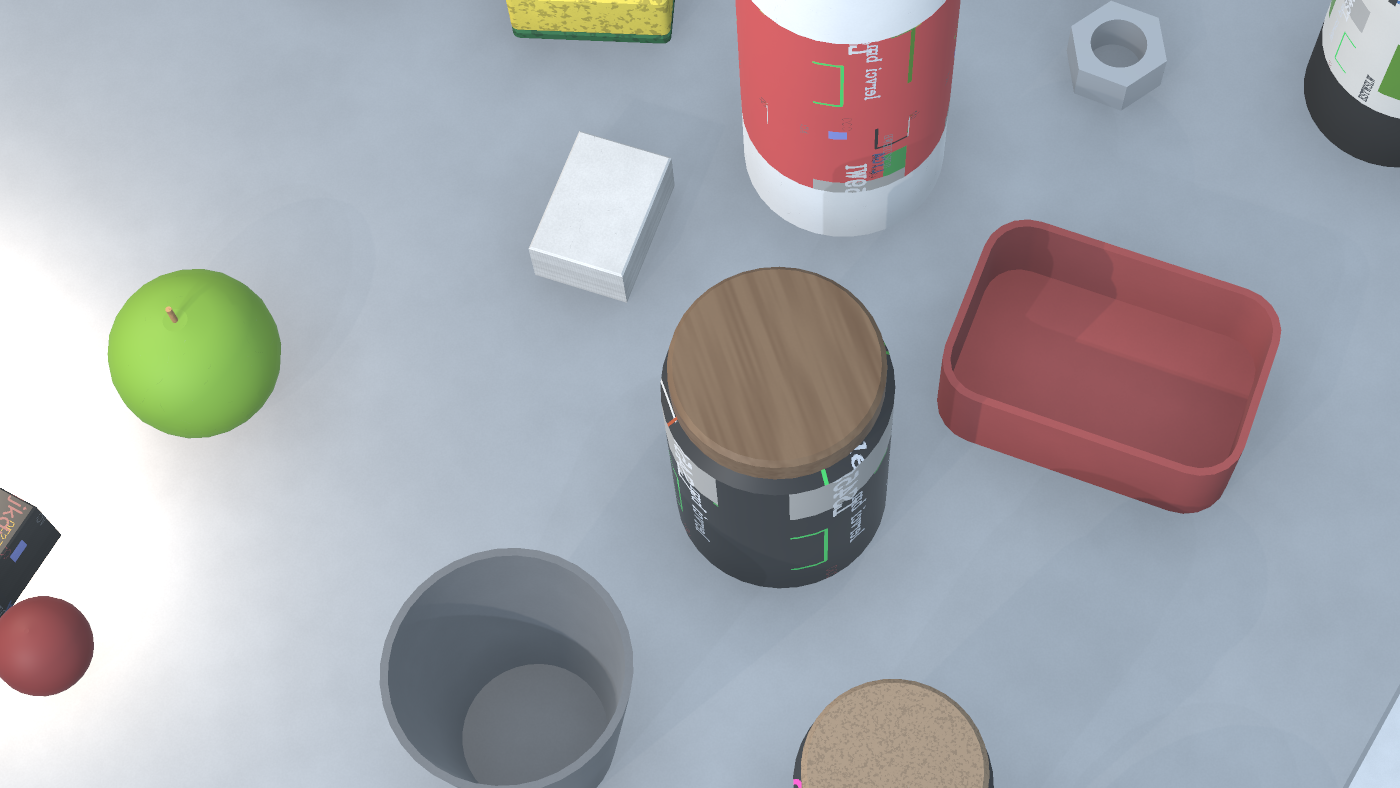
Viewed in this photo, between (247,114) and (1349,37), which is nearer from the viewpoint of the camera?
(1349,37)

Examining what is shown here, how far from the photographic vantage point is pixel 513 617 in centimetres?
87.0

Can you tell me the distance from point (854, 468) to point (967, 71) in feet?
0.871

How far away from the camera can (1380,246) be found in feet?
3.173

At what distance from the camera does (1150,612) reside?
90.7 centimetres

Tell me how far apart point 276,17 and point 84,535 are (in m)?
0.259

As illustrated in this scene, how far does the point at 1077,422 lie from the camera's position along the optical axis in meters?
0.938

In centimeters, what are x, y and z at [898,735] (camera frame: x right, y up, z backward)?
(6.8, -11.7, -77.5)

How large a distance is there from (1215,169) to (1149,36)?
65mm

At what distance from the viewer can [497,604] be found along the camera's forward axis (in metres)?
0.859

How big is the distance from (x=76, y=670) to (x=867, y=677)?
0.313 meters

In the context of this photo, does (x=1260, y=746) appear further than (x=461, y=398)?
No

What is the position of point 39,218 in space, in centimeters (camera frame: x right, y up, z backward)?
(-29.3, 7.8, -100.3)

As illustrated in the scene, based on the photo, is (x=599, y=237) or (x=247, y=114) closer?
(x=599, y=237)

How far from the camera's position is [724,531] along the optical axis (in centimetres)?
86.8

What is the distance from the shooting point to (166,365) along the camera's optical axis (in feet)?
2.965

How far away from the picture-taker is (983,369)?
37.38 inches
